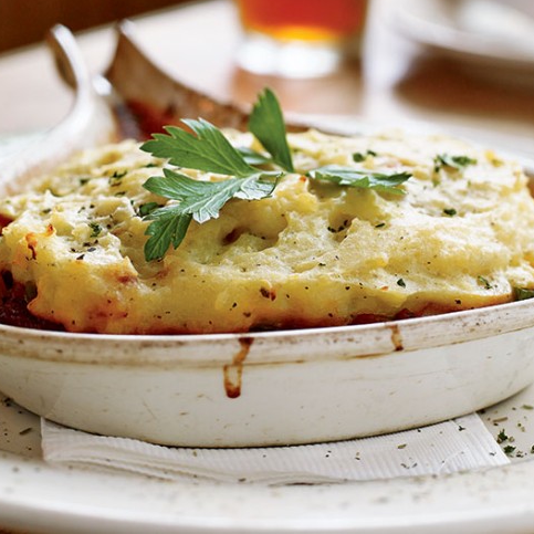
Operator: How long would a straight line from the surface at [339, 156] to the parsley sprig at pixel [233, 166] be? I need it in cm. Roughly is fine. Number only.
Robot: 4
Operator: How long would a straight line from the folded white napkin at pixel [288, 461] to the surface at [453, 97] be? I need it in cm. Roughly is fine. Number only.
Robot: 38
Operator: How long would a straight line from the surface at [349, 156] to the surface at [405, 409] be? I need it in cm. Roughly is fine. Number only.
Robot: 9
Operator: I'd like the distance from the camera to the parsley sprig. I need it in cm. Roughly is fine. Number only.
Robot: 54
